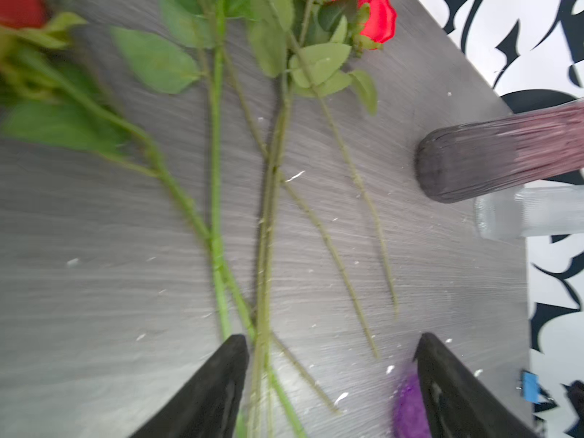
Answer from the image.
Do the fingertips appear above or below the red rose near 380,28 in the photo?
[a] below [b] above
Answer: a
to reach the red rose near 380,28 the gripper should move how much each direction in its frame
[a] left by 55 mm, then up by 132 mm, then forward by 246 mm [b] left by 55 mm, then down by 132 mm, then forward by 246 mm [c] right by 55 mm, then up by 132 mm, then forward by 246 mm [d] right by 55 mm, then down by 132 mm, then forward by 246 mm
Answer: c
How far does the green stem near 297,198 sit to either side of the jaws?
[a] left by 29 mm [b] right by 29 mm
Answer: a
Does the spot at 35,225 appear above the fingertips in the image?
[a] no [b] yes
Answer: b
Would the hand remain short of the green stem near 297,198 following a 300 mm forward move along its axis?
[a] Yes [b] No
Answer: b
